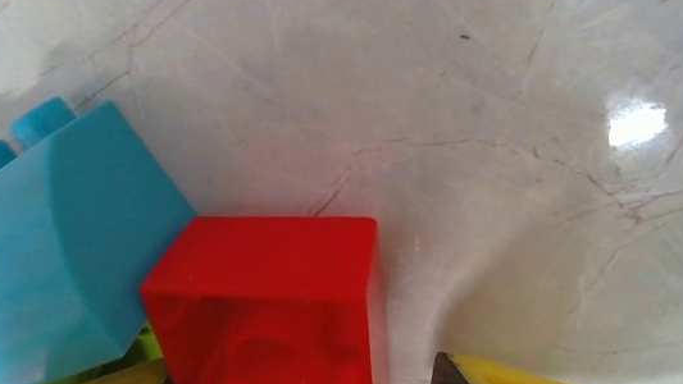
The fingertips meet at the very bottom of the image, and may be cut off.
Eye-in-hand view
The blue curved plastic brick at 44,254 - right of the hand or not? no
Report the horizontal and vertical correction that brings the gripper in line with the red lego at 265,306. 7 mm to the left, then 26 mm up
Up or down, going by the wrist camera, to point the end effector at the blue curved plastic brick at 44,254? up
